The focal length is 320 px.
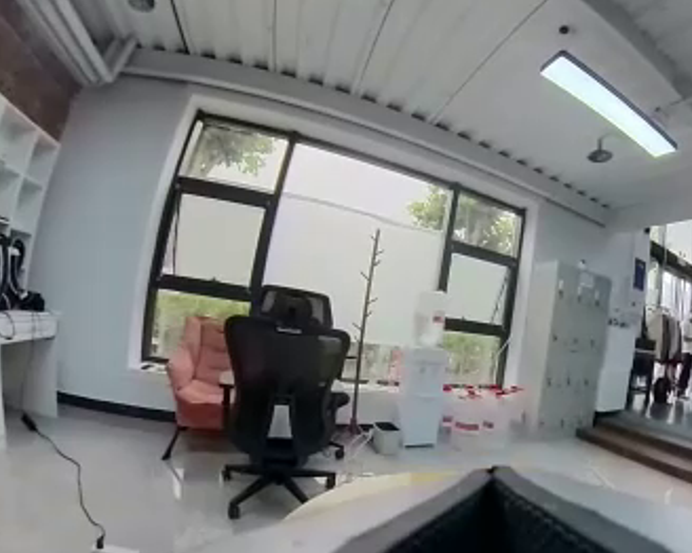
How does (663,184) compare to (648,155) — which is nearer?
(648,155)

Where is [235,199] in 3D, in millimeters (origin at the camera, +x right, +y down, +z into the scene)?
(-1029, -697, 3100)

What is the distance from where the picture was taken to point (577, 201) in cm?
306.3

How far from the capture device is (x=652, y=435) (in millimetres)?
1738

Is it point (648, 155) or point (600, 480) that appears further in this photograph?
point (648, 155)

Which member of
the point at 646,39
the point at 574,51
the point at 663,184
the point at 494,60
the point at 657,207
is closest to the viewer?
the point at 646,39

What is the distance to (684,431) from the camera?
164.6cm

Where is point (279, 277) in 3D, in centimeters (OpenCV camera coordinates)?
(-60.3, 0.7, 307.9)

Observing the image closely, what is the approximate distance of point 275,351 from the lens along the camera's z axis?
1397 millimetres

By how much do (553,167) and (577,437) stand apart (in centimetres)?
299.7

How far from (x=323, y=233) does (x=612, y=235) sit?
3655mm

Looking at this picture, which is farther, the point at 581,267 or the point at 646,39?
the point at 581,267

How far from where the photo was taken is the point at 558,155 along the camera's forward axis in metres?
2.595

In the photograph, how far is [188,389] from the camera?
212.3 centimetres

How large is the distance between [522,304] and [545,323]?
54.1cm

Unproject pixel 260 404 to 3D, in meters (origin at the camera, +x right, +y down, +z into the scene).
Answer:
(-0.406, 0.552, 1.439)

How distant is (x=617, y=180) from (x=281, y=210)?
3458mm

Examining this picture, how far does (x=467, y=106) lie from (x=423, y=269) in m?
1.617

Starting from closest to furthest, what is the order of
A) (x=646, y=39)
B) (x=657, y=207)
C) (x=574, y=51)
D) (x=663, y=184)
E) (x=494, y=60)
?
1. (x=646, y=39)
2. (x=574, y=51)
3. (x=494, y=60)
4. (x=663, y=184)
5. (x=657, y=207)

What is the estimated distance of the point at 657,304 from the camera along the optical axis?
10.888 feet

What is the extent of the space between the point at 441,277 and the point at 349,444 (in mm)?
1847

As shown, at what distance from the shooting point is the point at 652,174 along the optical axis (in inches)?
83.36

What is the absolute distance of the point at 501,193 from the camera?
321.4cm
